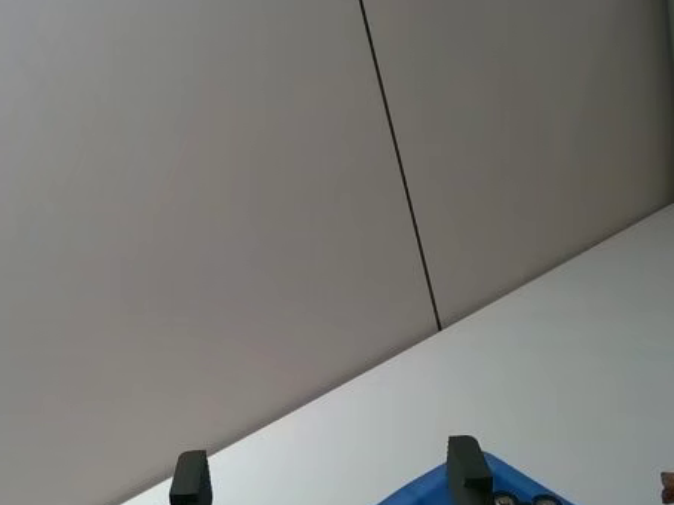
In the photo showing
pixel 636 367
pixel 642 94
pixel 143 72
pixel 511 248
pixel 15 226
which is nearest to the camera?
pixel 15 226

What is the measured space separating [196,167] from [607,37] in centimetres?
51.9

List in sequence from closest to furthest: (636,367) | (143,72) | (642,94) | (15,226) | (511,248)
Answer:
(15,226), (143,72), (636,367), (511,248), (642,94)

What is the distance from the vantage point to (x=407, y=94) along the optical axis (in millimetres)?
592

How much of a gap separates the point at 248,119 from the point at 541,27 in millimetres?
359

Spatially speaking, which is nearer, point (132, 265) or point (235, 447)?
point (132, 265)

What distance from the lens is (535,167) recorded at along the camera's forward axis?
0.690 metres

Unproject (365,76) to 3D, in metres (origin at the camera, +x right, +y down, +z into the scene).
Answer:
(0.027, -0.168, 0.567)

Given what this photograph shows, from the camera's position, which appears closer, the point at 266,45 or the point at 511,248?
the point at 266,45

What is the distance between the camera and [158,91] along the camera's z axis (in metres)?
0.475

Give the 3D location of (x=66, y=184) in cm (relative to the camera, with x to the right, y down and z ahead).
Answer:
(-21.3, -5.3, 44.7)

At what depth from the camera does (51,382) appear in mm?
450

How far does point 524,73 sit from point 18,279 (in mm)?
549

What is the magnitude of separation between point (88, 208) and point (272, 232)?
0.162 m

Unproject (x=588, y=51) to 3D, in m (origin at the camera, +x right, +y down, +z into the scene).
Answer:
(0.290, -0.233, 0.700)

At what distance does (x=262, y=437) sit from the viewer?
1.732 feet

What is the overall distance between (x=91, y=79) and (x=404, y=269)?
34.8cm

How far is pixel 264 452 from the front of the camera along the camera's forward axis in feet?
1.664

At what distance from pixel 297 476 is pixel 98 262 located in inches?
9.35

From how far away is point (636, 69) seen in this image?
74.3 centimetres

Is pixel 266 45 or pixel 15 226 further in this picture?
pixel 266 45

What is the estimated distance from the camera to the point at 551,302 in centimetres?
65.5

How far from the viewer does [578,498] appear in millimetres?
390
